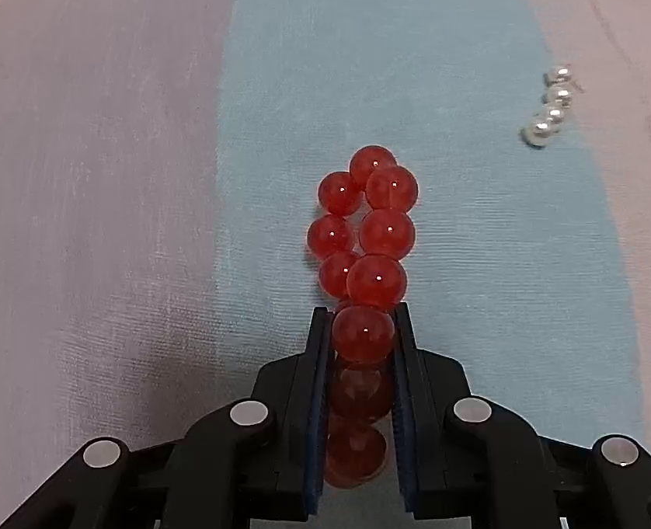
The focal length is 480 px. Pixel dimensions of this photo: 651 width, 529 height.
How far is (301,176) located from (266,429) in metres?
0.105

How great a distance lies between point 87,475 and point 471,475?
60 millimetres

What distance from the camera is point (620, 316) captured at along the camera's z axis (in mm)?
149

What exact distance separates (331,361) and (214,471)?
4.5cm

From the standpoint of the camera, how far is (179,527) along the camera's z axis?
0.181 ft

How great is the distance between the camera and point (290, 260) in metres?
0.154

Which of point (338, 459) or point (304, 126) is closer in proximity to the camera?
point (338, 459)

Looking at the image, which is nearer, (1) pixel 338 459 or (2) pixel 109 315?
(1) pixel 338 459

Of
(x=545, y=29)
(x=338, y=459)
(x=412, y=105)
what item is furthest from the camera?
(x=545, y=29)

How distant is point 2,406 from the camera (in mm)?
134

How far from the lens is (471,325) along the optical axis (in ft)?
0.489

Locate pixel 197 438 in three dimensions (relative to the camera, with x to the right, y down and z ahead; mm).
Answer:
(-21, 29, 73)

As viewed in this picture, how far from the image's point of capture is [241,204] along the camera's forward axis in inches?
6.28

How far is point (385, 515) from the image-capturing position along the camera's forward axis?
5.15 inches

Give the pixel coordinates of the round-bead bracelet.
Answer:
[363,259]

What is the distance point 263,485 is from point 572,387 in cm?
11.9

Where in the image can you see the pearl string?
(551, 108)

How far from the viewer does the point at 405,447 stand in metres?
0.076

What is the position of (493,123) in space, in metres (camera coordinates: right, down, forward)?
(0.066, -0.054, 0.174)
